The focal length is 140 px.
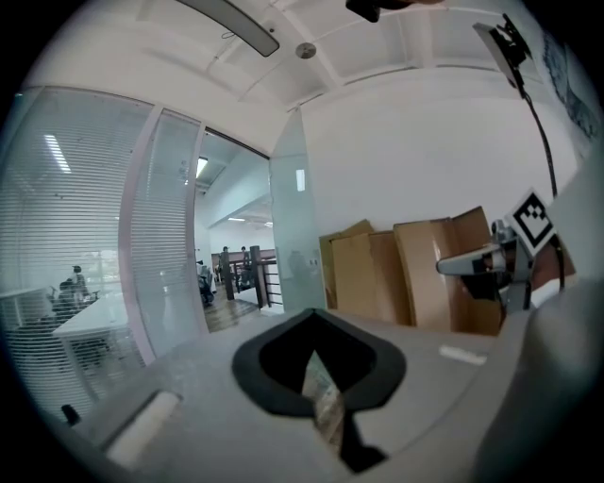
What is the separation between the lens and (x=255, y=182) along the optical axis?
2401 mm

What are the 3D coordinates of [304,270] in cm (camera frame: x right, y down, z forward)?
(-1.7, 22.4, 100.0)

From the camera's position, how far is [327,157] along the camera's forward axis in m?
1.465

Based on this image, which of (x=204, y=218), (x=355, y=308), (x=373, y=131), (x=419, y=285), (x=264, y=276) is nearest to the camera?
(x=419, y=285)

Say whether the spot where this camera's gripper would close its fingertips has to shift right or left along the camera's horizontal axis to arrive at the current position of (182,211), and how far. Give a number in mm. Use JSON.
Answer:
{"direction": "left", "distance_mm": 840}

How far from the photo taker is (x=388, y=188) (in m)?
1.136

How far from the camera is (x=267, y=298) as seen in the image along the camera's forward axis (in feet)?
7.546

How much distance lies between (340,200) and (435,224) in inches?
33.97

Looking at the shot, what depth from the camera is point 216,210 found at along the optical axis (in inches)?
128.46

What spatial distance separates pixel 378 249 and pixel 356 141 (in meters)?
1.166

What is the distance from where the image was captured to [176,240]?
0.726 m

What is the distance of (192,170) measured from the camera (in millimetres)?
828

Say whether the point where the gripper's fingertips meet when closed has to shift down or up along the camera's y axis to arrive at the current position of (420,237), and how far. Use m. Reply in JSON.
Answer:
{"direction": "up", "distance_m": 0.065}

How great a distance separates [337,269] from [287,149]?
108.5cm

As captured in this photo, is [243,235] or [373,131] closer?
[373,131]

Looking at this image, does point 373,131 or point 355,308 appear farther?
point 373,131

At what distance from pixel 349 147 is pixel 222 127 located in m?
1.292

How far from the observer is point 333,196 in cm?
141.5

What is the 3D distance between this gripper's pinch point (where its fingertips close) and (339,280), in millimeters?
958

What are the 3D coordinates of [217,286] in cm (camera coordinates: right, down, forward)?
(-283.4, 151.2, 397.9)

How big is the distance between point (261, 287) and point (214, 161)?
296.8cm

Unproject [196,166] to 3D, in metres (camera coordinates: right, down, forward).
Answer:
(-0.830, -0.548, 0.850)

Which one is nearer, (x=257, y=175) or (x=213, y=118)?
(x=213, y=118)

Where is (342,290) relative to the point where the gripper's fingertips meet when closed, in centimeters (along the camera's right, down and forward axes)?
(24.6, 31.5, 86.5)

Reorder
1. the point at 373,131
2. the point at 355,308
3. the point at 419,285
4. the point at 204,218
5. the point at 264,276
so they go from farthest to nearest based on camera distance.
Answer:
the point at 204,218 > the point at 264,276 > the point at 373,131 > the point at 355,308 > the point at 419,285

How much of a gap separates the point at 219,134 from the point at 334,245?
1456 mm

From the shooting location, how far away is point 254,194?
95.13 inches
